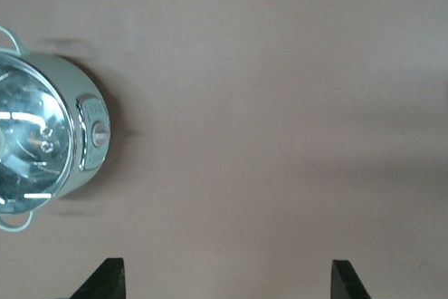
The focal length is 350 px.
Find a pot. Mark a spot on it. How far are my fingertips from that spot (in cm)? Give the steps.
Where the fingertips would meet: pixel (227, 279), depth ≈ 16.4 cm
Pot: pixel (34, 121), depth ≈ 56.4 cm
Ahead = object depth − fingertip depth = 56.4 − 16.4 = 40.0 cm
Right of the fingertips ≈ -33.8 cm
Down from the fingertips ≈ -10.2 cm
Total distance = √(ahead² + right² + down²) = √(40.0² + (-33.8)² + (-10.2)²) = 53.4 cm
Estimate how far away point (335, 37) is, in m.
0.590
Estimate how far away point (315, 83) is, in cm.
60.5
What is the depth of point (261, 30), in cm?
59.2
